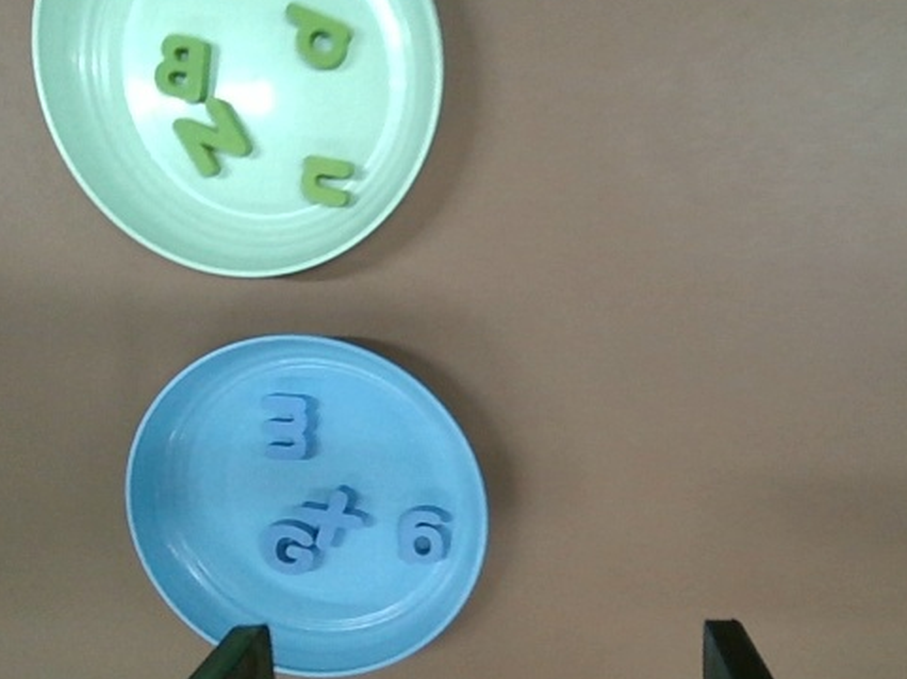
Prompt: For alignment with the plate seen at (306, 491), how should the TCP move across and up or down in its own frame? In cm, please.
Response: left 11.8 and down 3.9

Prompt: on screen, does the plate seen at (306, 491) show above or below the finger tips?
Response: above

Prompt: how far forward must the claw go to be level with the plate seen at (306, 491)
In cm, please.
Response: 24.4

